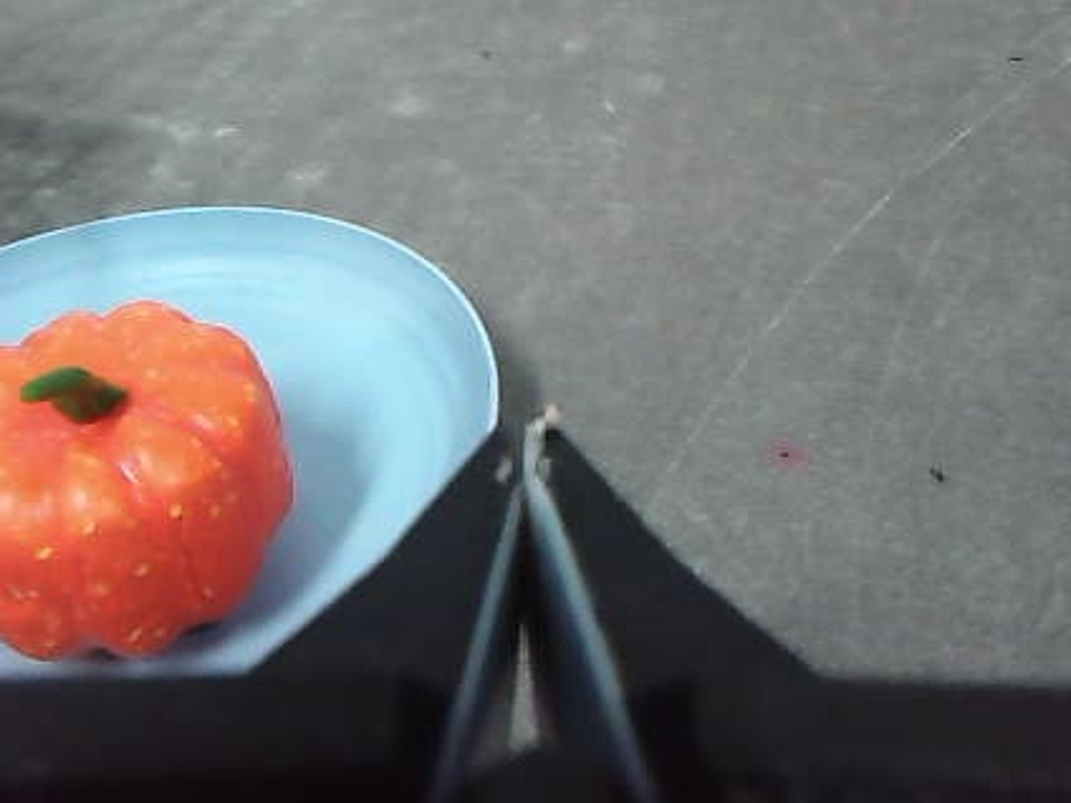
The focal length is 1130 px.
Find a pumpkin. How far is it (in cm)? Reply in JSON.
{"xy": [97, 491], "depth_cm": 22.5}
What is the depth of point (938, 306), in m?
0.34
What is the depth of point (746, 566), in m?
0.27
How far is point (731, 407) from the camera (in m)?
0.31
